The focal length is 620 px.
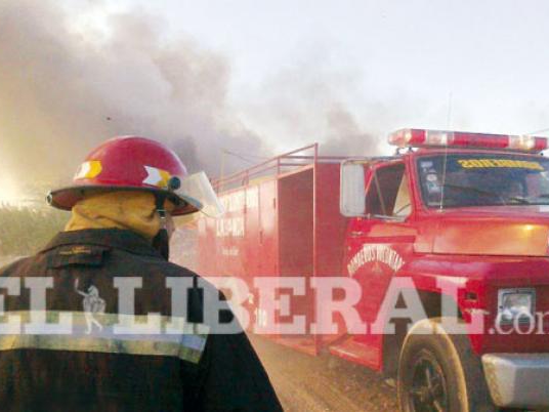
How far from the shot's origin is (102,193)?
5.85 ft

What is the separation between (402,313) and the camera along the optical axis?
177 inches

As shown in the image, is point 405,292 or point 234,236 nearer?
point 405,292

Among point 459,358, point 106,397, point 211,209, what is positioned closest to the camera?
point 106,397

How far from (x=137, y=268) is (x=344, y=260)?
4.28 meters

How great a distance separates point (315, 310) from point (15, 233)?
25.8 metres

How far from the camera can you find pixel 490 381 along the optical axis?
136 inches

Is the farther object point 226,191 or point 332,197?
point 226,191

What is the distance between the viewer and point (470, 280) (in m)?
3.57

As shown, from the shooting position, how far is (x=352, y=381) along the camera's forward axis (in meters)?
6.14

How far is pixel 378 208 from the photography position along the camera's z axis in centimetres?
526

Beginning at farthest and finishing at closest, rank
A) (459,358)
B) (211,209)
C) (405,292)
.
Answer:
(405,292)
(459,358)
(211,209)

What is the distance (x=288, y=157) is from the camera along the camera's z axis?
6.50m

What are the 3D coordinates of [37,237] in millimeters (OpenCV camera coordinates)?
(-10587, 1398, 28128)

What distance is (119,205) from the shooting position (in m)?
1.78

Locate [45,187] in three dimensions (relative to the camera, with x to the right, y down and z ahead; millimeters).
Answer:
(-11483, -951, 31581)

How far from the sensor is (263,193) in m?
6.94

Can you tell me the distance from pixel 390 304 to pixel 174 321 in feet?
11.0

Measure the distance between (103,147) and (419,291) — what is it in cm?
293

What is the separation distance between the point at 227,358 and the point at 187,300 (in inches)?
6.6

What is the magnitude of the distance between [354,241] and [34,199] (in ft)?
92.9

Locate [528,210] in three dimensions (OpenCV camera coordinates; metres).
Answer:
(1.70, 0.03, 4.06)

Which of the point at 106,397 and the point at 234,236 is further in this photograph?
the point at 234,236
